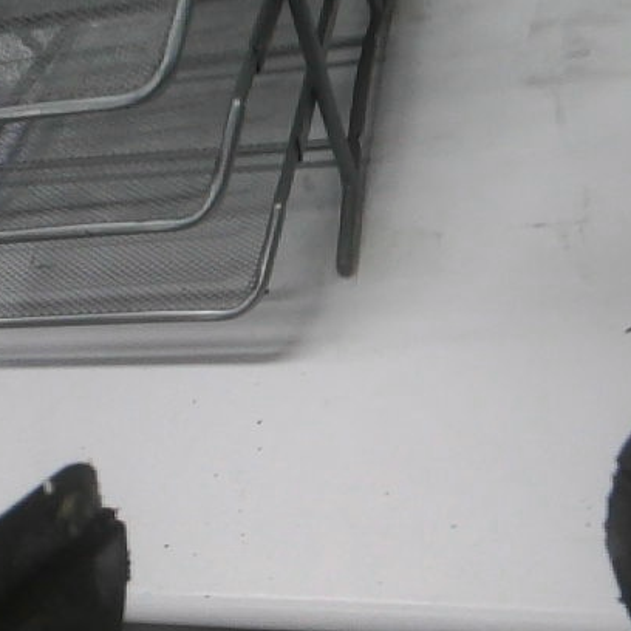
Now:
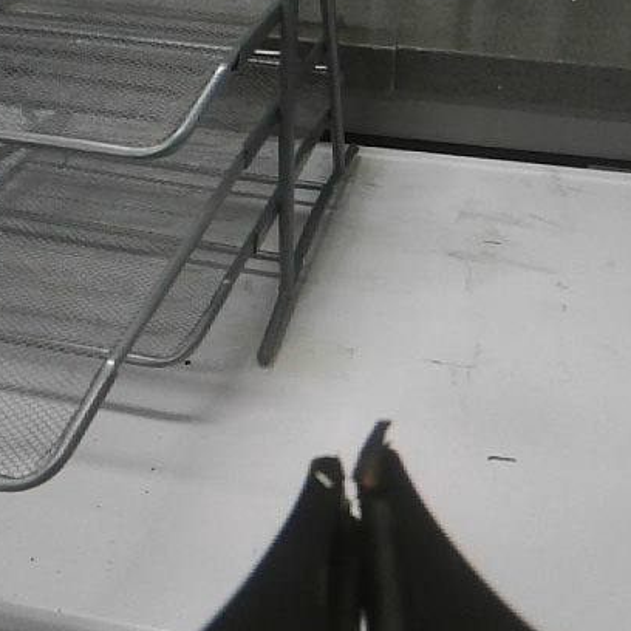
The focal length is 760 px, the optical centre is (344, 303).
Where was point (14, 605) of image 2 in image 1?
[160, 596]
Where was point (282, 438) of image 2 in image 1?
[386, 357]
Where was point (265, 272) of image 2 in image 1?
[321, 163]
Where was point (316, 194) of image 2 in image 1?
[357, 51]
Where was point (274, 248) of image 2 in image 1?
[323, 134]
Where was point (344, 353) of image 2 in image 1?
[432, 240]
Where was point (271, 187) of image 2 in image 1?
[303, 62]
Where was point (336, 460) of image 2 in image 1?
on the gripper
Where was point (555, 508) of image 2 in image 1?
out of view
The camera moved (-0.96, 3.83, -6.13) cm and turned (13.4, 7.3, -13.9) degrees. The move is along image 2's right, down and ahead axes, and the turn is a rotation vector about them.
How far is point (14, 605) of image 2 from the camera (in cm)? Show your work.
In image 1: (160, 596)
Lens distortion: small
Corrected for the turn = (160, 596) rotated by (-13.4, -7.3, 13.9) degrees = (-79, 766)
Shift in y = 766 − 605 = 161 px
Pixels from centre = 766 − 303 = 463 px
Depth = (focal length × move down − pixels from centre × move ahead) ÷ shift = (760 × 3.83 − 463 × (-6.13)) ÷ 161 = (2910.8 − (-2838.19)) ÷ 161 = 5748.99 ÷ 161 = 35.7 cm
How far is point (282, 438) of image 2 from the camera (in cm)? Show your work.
In image 1: (386, 357)
Lens distortion: small
Corrected for the turn = (386, 357) rotated by (-13.4, -7.3, 13.9) degrees = (252, 538)
Shift in y = 538 − 438 = 100 px
Pixels from centre = 538 − 303 = 235 px
Depth = (focal length × move down − pixels from centre × move ahead) ÷ shift = (760 × 3.83 − 235 × (-6.13)) ÷ 100 = (2910.8 − (-1440.55)) ÷ 100 = 4351.35 ÷ 100 = 43.5 cm
